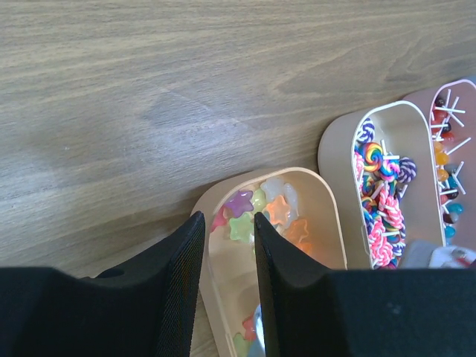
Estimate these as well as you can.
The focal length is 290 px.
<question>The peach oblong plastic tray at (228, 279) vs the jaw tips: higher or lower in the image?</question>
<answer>Lower</answer>
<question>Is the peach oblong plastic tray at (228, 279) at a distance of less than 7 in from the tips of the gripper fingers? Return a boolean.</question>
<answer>True</answer>
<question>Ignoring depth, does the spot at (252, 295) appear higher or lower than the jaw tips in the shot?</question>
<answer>Lower</answer>
